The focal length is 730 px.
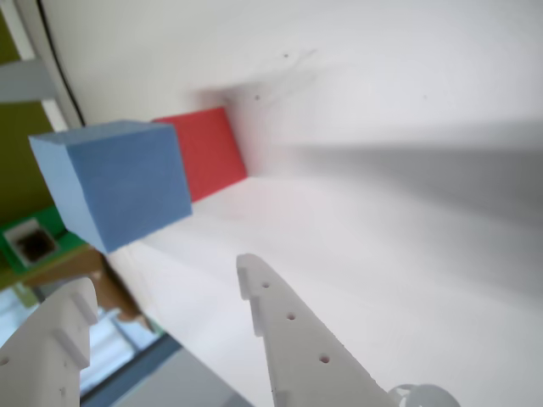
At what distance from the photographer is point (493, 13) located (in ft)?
0.549

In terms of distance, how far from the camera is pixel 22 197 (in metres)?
0.533

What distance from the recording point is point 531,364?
0.714 ft

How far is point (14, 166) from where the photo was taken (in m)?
0.523

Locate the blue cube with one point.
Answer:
[114,182]

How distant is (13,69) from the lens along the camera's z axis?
0.490 meters

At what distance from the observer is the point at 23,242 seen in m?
0.521

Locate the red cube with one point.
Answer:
[208, 153]

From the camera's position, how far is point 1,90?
491mm
